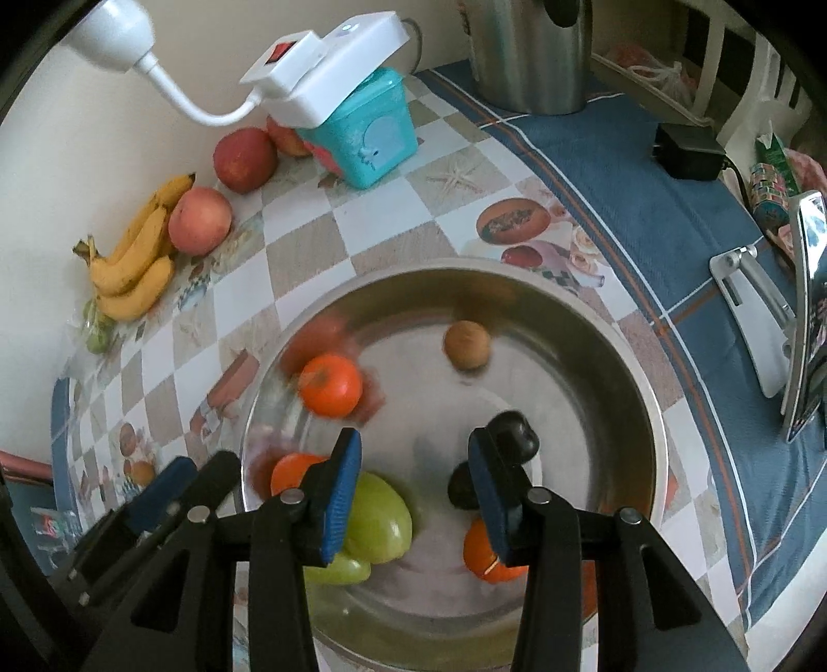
Considering only width, is the orange @ (x=331, y=379) too wide to pass between fingers opened to 0.017 meters?
[A] No [B] Yes
Answer: [B] Yes
Does the small round tan fruit @ (x=466, y=344) measure under 0.06 meters across?
[A] Yes [B] No
Answer: [A] Yes
Someone wants to drag the orange @ (x=331, y=379) to the dark fruit @ (x=515, y=439). Do they drag it right or left in the picture?
[A] left [B] right
Answer: [B] right
